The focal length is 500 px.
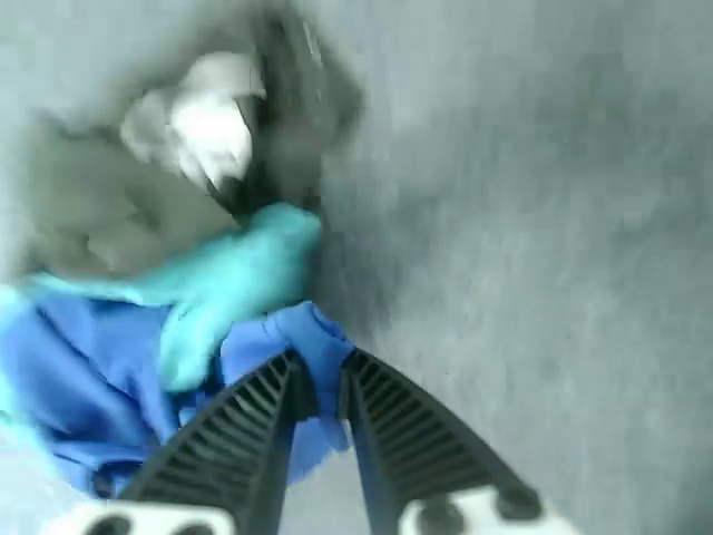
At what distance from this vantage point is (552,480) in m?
0.256

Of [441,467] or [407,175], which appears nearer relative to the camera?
[441,467]

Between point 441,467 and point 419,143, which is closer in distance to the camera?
point 441,467

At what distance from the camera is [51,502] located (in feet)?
1.225

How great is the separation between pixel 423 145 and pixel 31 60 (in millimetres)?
289

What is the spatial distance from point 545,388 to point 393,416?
0.182 m

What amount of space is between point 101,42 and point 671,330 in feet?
1.240

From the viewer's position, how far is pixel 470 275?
0.884 feet

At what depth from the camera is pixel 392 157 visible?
0.279m

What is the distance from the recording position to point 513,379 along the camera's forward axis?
26.3cm

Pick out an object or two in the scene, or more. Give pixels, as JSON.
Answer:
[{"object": "turquoise shirt", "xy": [234, 273]}, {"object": "bright blue shirt", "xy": [79, 379]}]

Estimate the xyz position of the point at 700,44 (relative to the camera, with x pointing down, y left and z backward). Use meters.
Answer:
(-0.103, -0.159, -0.231)

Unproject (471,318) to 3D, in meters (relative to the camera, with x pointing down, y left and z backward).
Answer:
(0.027, -0.063, -0.270)

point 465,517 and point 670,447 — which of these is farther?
point 670,447

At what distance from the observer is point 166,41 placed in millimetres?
318

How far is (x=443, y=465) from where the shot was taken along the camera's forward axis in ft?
0.289

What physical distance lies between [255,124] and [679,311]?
0.759ft

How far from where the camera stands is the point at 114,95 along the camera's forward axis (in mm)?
331
